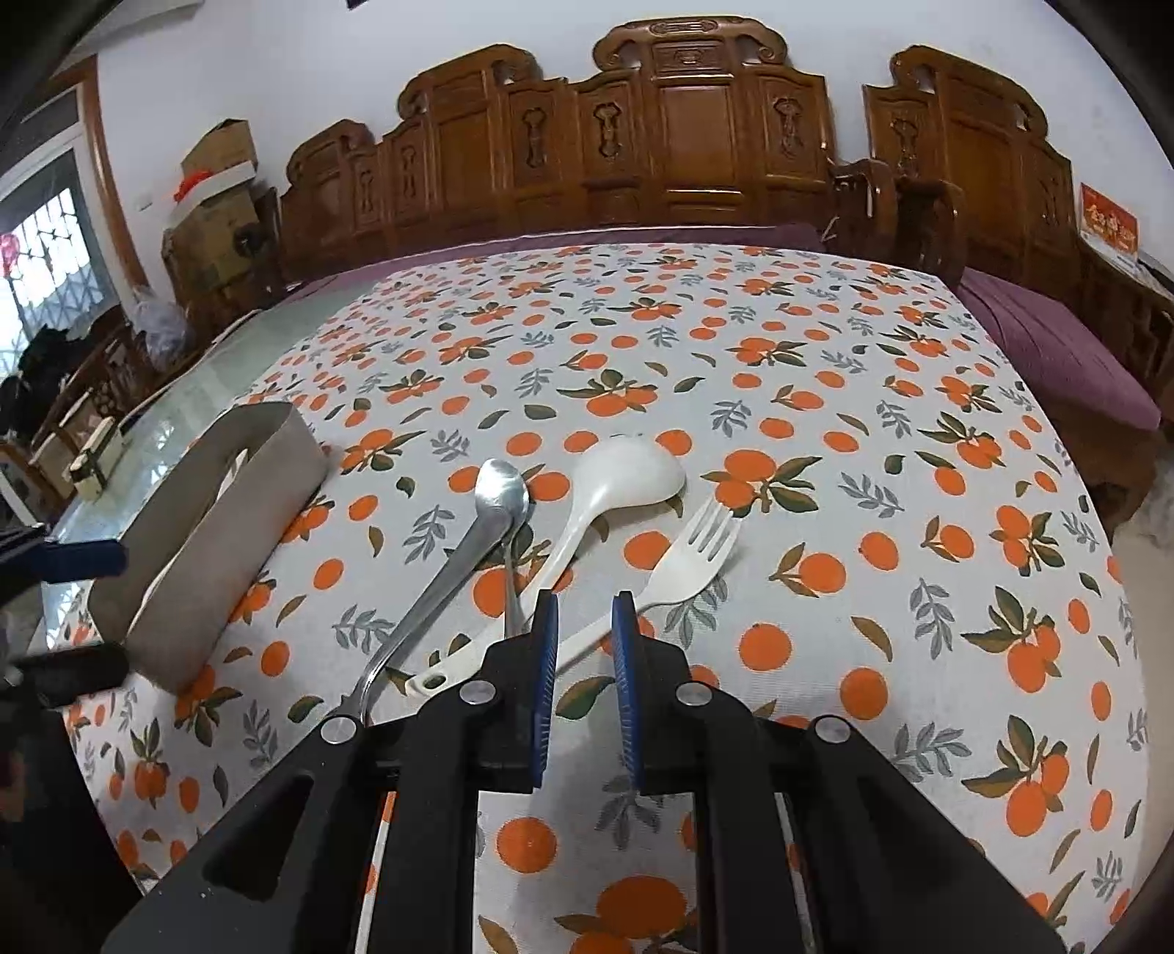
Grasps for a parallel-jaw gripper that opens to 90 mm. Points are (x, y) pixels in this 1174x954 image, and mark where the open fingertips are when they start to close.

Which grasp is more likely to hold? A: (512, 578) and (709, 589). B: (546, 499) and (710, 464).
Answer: B

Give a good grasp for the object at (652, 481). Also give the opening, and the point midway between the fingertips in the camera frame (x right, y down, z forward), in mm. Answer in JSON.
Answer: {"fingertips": [[563, 469], [686, 517]], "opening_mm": 71, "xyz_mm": [17, -2, 219]}

